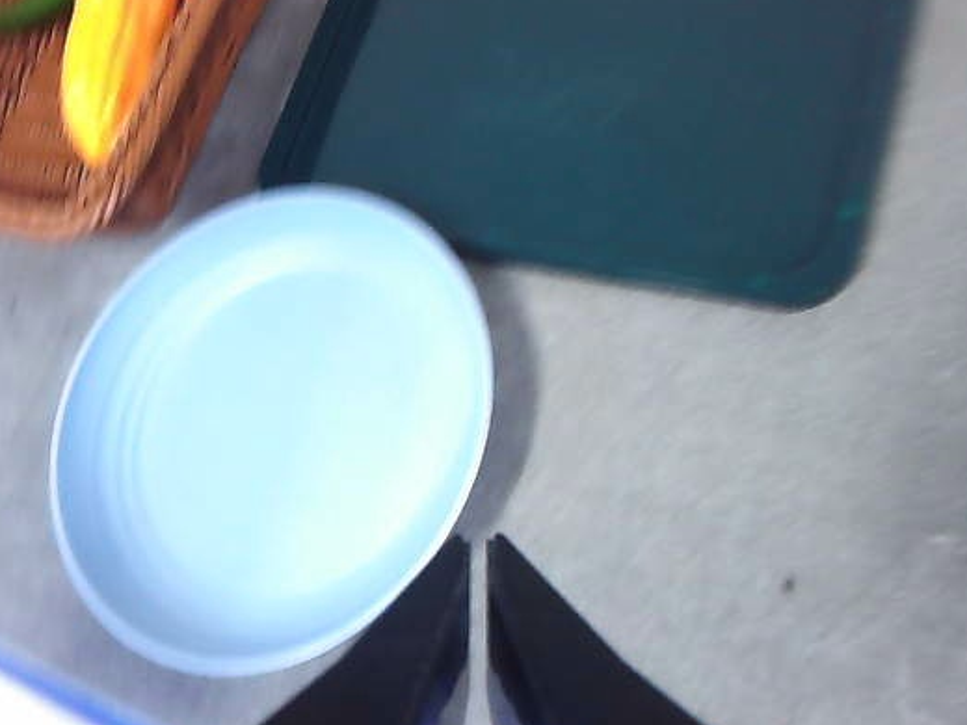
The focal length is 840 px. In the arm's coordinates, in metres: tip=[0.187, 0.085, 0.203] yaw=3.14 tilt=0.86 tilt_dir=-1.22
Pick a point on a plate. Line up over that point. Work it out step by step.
Plate: pixel (270, 424)
Going straight down, the gripper lands at: (676, 659)
Gap right in the image ≈ -0.160 m
Gap up in the image ≈ 0.097 m
Image right, in the arm's axes = (cos(yaw), sin(yaw)) = (cos(3.14), sin(3.14)) = (-1.000, 0.002)
Image up, in the arm's axes = (-sin(yaw), cos(yaw)) = (-0.002, -1.000)
Move = gap right · image right + gap up · image up = -0.160 · (-1.000, 0.002) + 0.097 · (-0.002, -1.000) = (0.160, -0.097) m
Goal = tip + move = (0.187, 0.085) + (0.160, -0.097) = (0.347, -0.012) m
Distance to move = √(0.160² + (-0.097)²) = 0.187 m
Lined up before the move (within 0.02 m)? 0.187 ≥ 0.02, so no
